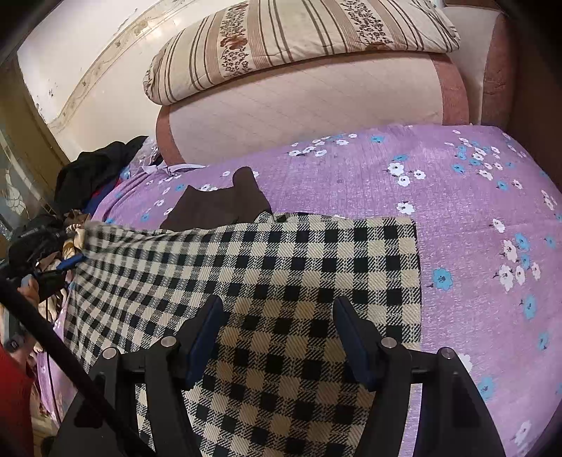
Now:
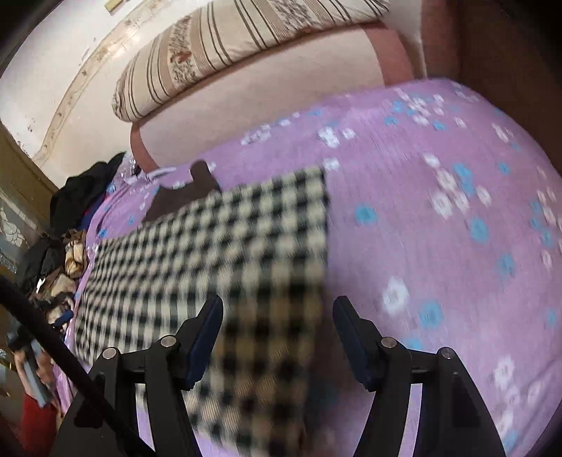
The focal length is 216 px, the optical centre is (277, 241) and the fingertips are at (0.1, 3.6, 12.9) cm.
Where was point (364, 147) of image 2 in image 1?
[435, 194]
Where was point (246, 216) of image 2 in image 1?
[317, 253]
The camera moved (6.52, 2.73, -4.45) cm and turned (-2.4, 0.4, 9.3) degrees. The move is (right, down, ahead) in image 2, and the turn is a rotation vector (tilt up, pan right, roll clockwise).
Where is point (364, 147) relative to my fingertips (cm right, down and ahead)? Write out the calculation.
Match in image 1: (435, 194)
Lens distortion: too large to triangulate
Depth ≈ 24.5 cm
Right of the camera ≈ 11.3 cm
Down from the camera ≈ -12.2 cm
Offset = (right, down, depth) − fingertips = (11.3, -12.2, 24.5) − (0.1, 3.6, 12.9) = (11.2, -15.8, 11.6) cm
Would the fingertips close on that exact spot? no
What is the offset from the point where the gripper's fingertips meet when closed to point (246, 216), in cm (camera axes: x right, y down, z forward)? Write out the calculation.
Match in image 1: (317, 253)
Lens distortion: small
Corrected for the turn = (317, 253) rotated by (2.4, -0.4, -9.3) degrees = (316, 237)
Disparity in x = 316 − 246 = 70 px
Pixels from centre = 316 − 277 = 39 px
Depth = (focal length × move right − pixels from centre × move ahead) ÷ disparity = (216 × 6.52 − 39 × (-4.45)) ÷ 70 = (1408.32 − (-173.55)) ÷ 70 = 1581.87 ÷ 70 = 22.6 cm
Right of the camera = (x − centre x) × depth ÷ focal length = (246 − 277) × 22.6 ÷ 216 = -3.2 cm
Down from the camera = (y − centre y) × depth ÷ focal length = (216 − 241) × 22.6 ÷ 216 = -2.6 cm
Offset = (right, down, depth) − fingertips = (-3.2, -2.6, 22.6) − (0.1, 3.6, 12.9) = (-3.3, -6.2, 9.7) cm
Would the fingertips close on that exact spot? no
